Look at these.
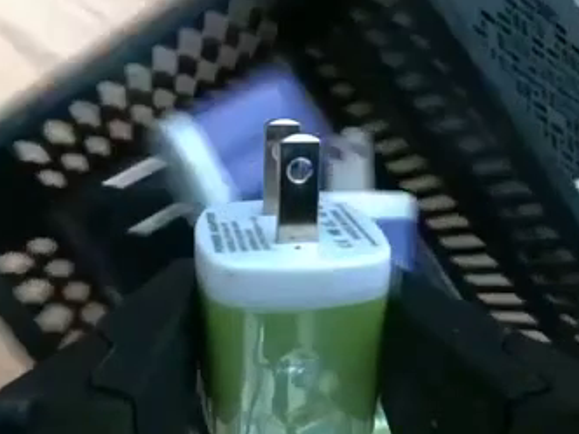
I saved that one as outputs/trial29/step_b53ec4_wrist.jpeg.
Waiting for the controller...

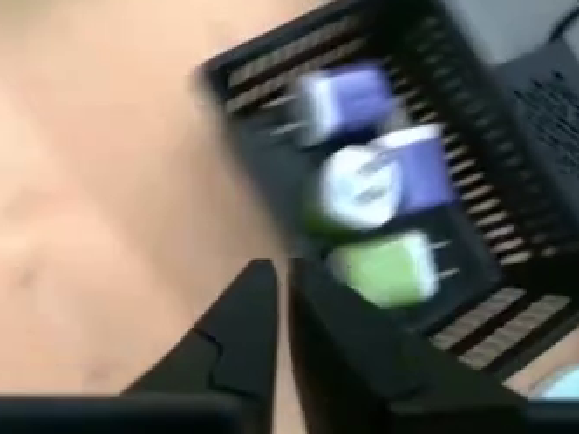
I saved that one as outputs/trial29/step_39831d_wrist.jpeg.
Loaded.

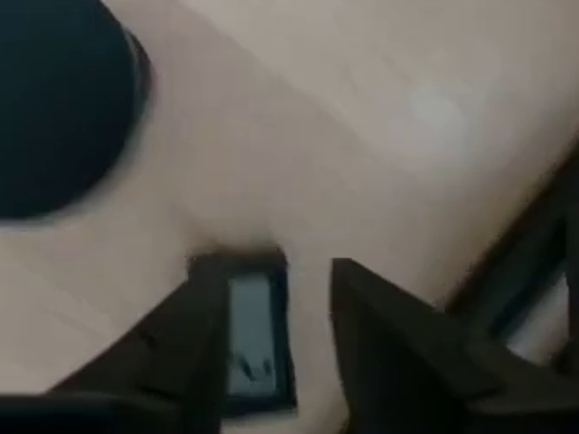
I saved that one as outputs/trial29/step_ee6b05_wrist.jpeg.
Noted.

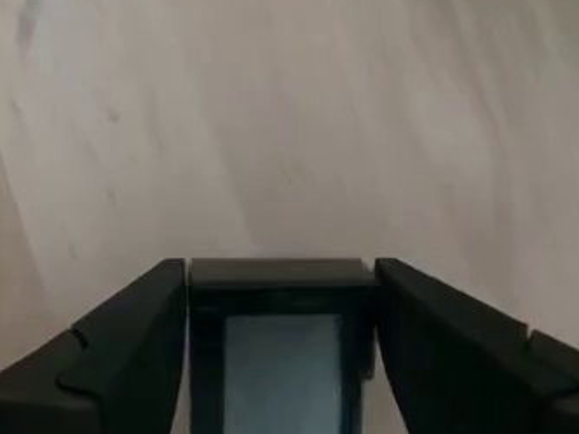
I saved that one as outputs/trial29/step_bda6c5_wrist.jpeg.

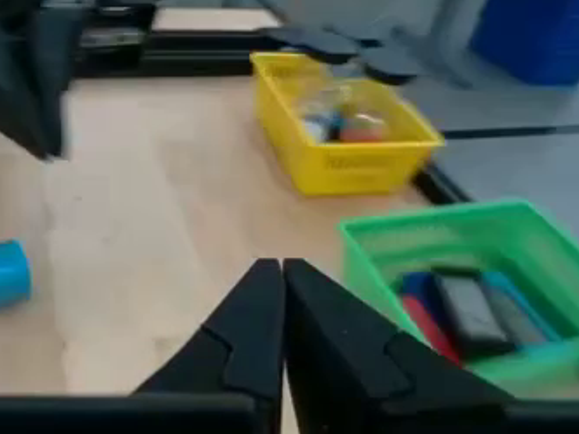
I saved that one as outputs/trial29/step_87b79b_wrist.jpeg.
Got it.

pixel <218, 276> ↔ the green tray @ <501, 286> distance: 0.18 m
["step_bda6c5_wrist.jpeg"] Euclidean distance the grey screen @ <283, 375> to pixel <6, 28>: 0.09 m
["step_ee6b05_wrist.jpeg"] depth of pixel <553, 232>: 0.21 m
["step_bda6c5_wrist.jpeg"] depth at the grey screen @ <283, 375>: 0.10 m
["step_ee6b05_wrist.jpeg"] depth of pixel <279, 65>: 0.19 m
